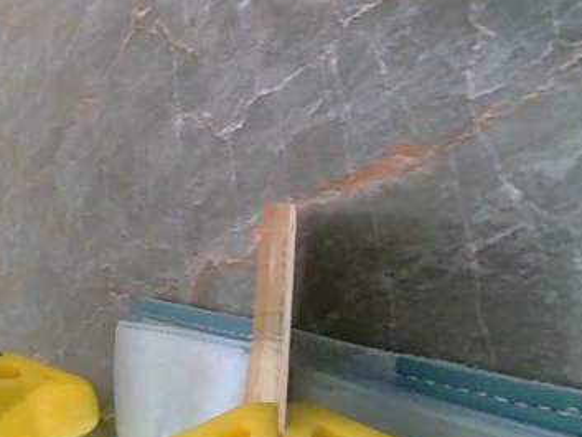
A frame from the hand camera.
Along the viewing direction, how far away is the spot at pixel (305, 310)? 13.1 centimetres
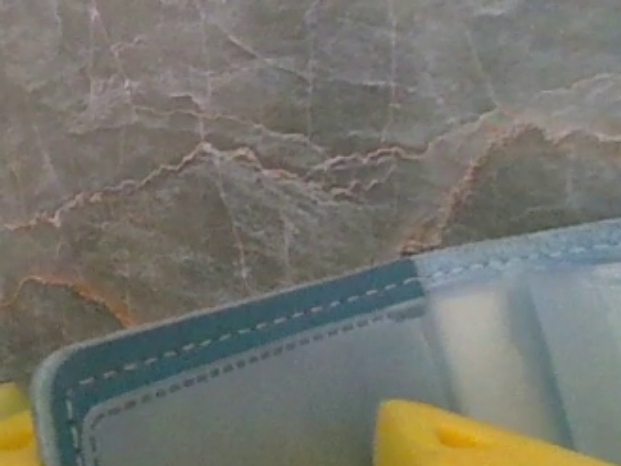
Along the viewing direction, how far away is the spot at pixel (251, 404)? 8.8 centimetres
